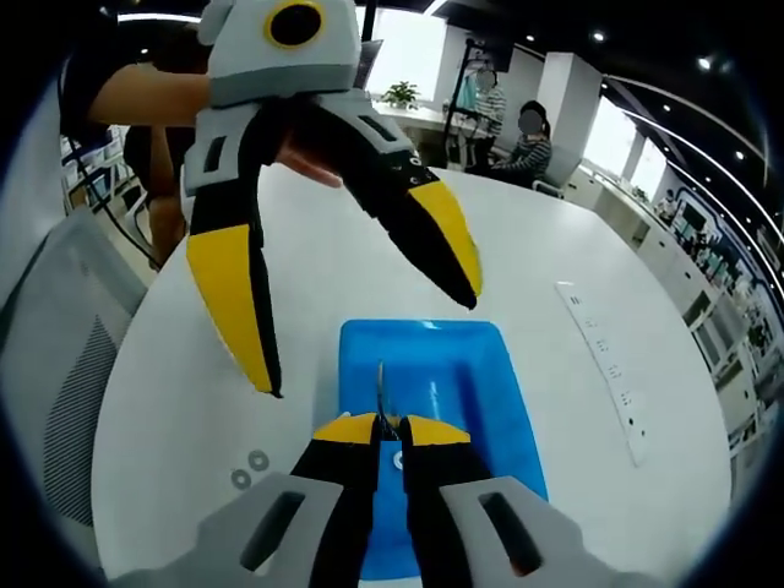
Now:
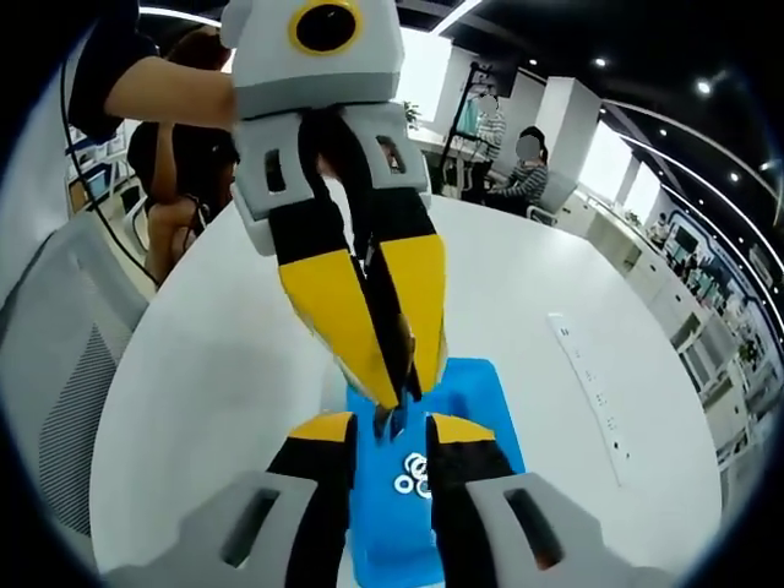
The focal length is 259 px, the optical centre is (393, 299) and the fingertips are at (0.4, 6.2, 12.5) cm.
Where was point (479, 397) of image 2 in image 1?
[484, 364]
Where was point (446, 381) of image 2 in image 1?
[449, 347]
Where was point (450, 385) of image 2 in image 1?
[453, 351]
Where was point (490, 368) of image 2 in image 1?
[495, 332]
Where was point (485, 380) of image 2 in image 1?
[490, 346]
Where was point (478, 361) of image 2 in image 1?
[482, 325]
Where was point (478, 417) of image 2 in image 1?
[482, 387]
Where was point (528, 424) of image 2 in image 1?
[539, 395]
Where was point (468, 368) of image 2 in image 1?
[472, 332]
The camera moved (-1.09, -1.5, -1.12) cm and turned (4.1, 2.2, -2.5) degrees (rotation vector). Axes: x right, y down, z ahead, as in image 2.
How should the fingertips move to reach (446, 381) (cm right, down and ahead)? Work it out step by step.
Same point in image 1: (449, 347)
Lens distortion: too large to triangulate
Depth by eye ≈ 21.9 cm
Right of the camera ≈ 4.7 cm
Down from the camera ≈ 7.3 cm
From the fingertips = (right, down, depth) - fingertips = (4.7, 7.3, 21.9) - (0.4, 6.2, 12.5) = (4.3, 1.1, 9.4) cm
Is that point where the fingertips would close? no
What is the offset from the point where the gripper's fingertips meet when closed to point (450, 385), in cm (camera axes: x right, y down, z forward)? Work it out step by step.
Same point in image 1: (453, 351)
Lens distortion: too large to triangulate
Depth by eye ≈ 22.3 cm
Right of the camera ≈ 5.2 cm
Down from the camera ≈ 7.8 cm
From the fingertips = (right, down, depth) - fingertips = (5.2, 7.8, 22.3) - (0.4, 6.2, 12.5) = (4.8, 1.6, 9.8) cm
Is that point where the fingertips would close? no
